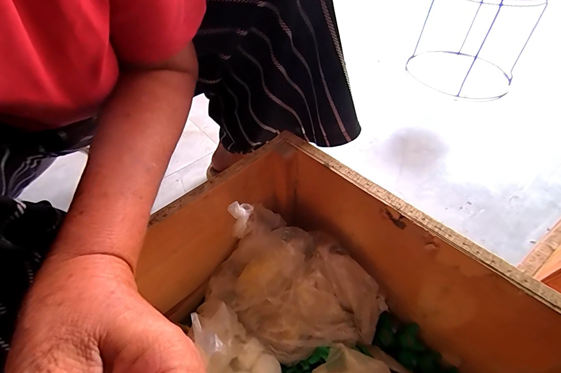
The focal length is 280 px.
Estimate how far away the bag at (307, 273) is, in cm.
36.8
